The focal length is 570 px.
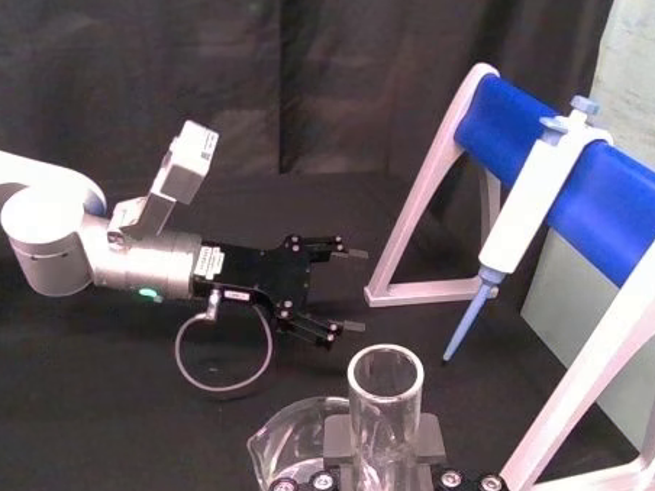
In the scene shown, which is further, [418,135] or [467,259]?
[418,135]

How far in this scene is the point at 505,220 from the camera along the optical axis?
421mm

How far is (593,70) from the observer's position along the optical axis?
2.811 feet

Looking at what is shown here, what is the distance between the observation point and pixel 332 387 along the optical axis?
537mm

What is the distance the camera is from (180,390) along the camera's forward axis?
51.6cm

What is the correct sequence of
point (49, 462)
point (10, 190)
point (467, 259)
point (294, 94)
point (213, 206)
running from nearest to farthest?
point (49, 462) → point (10, 190) → point (467, 259) → point (213, 206) → point (294, 94)

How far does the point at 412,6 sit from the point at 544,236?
463 millimetres

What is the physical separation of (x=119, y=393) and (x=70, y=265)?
12.5 cm

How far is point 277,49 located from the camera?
2.655 feet

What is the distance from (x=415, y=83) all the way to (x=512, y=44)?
0.15 meters

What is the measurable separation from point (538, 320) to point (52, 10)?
934 mm

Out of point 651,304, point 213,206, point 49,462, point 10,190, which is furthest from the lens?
point 213,206

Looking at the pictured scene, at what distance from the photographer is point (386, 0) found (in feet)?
2.65

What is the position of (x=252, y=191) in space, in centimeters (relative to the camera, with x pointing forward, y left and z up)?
(85.2, 11.0, 8.0)

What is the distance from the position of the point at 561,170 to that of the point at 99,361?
434mm

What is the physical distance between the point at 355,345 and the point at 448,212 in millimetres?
496

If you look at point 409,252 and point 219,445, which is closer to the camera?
point 219,445

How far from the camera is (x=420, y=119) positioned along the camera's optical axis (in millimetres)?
918

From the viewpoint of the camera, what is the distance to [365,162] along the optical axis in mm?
954

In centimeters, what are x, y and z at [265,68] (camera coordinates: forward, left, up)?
(81.7, 8.7, 25.3)

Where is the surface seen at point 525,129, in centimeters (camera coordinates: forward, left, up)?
(46.3, -16.2, 9.5)

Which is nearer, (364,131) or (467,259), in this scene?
(467,259)

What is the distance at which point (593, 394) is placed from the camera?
0.36 meters
